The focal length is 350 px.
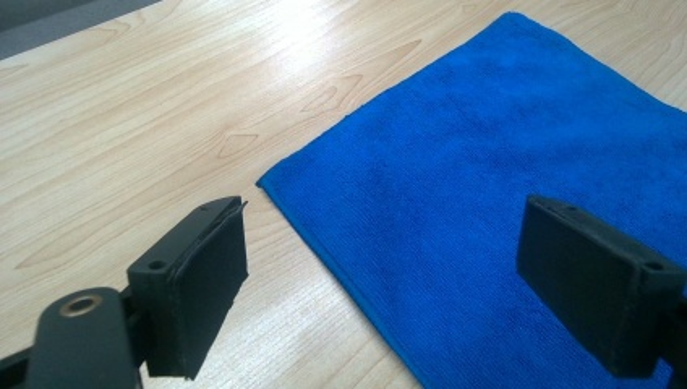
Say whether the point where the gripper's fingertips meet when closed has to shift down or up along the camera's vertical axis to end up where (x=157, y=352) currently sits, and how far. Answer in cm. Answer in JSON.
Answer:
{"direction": "down", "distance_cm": 2.3}

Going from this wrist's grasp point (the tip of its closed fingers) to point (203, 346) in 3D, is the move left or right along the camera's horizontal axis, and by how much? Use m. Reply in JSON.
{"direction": "left", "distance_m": 0.039}

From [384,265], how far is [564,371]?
4.19 inches

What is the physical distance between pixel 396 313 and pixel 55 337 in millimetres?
162

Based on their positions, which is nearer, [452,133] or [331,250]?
[331,250]

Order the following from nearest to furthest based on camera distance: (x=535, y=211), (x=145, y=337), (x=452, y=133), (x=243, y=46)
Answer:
(x=145, y=337)
(x=535, y=211)
(x=452, y=133)
(x=243, y=46)

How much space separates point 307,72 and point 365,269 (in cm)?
16.9

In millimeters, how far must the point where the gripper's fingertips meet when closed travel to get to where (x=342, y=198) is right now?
112

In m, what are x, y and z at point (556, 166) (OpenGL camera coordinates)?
(0.150, 0.020, -0.246)

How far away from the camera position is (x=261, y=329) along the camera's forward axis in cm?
18.6

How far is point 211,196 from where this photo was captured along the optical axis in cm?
22.4

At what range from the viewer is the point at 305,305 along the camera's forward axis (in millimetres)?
193

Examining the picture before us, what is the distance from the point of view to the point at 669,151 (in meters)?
0.256

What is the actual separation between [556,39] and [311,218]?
278 mm

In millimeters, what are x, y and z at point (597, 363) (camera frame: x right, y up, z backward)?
(132, -89, -183)

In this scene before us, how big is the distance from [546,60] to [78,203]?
0.370m

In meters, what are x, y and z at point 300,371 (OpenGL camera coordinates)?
(-0.022, -0.089, -0.177)

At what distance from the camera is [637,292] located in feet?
0.207

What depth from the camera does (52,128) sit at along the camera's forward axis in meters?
0.244

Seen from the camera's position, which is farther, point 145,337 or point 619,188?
point 619,188

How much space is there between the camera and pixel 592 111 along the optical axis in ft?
0.899

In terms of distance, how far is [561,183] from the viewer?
23.9cm

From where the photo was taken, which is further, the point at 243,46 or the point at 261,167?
the point at 243,46

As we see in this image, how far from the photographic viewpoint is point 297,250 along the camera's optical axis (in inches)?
8.21

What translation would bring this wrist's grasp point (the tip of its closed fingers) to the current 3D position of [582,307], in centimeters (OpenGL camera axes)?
(4.2, -1.7, 3.8)

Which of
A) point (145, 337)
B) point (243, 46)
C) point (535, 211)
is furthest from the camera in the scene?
point (243, 46)

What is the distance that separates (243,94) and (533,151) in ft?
0.717
